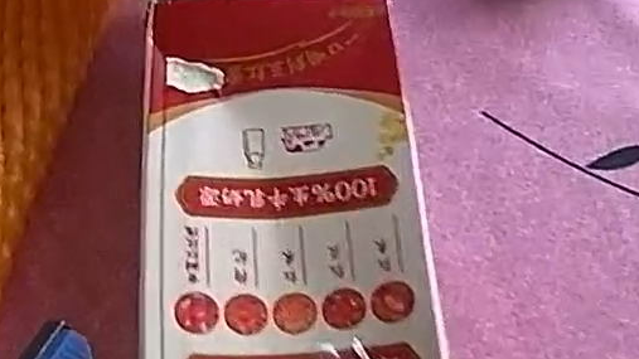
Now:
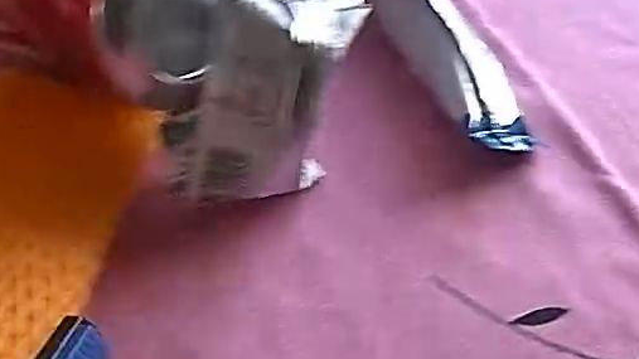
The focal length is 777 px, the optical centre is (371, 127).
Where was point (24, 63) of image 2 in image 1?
out of view
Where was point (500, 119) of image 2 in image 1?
out of view
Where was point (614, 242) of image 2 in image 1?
out of view
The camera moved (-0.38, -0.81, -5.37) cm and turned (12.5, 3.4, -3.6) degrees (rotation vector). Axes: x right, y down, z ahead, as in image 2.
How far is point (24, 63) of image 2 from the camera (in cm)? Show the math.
In image 1: out of view, so can't triangulate
Depth ≈ 26.7 cm
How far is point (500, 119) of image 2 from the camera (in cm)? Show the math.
In image 1: out of view, so can't triangulate
Depth ≈ 29.5 cm
